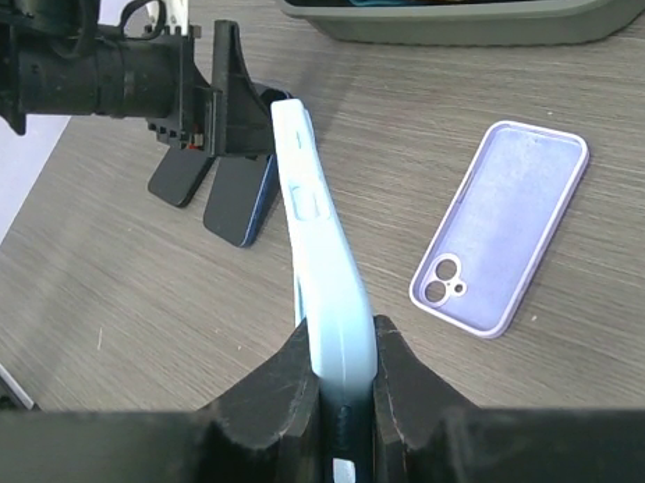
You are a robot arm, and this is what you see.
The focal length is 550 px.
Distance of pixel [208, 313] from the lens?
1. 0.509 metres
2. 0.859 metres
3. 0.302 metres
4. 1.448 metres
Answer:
1
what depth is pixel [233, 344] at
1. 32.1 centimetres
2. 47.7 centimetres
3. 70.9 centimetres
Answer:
2
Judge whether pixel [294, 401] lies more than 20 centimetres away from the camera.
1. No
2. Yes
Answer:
1
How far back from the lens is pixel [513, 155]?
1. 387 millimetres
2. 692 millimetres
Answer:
1
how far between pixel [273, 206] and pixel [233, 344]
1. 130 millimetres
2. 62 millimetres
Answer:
1
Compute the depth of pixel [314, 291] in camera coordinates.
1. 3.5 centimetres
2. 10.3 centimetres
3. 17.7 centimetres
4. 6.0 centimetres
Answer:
2
